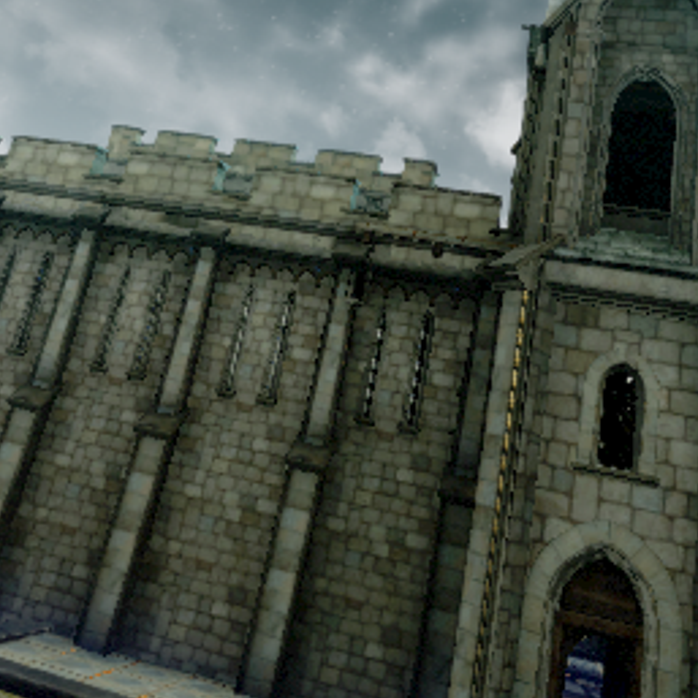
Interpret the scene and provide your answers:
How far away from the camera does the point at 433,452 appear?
62.8 feet

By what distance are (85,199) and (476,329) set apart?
10161mm

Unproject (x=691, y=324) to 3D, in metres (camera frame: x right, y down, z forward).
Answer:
(6.32, -0.59, 16.54)

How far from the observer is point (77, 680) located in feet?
53.5

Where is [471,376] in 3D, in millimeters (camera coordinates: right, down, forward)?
(2562, 407, 18968)

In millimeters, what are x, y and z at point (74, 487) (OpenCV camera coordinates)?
(-6104, 2866, 20194)

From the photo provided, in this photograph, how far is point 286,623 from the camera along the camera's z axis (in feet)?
59.6

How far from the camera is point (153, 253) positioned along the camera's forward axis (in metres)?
21.1

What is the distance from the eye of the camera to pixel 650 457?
16272 millimetres

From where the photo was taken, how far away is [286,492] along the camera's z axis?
18.9 m

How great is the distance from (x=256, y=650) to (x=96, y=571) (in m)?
3.69

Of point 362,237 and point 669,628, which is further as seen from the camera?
point 362,237

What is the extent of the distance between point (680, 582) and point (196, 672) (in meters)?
9.37

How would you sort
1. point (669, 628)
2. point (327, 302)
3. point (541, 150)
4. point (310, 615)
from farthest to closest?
1. point (327, 302)
2. point (310, 615)
3. point (541, 150)
4. point (669, 628)

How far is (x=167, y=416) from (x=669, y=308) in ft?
35.3

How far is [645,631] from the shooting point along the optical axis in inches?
626

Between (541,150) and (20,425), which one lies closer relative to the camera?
(541,150)

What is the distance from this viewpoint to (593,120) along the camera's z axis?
1789 centimetres

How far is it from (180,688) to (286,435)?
5099 millimetres

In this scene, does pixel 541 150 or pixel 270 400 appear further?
pixel 270 400

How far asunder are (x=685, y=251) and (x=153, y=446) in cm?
1177

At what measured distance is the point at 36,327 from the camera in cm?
2127

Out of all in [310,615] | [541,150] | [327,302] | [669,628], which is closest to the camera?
[669,628]
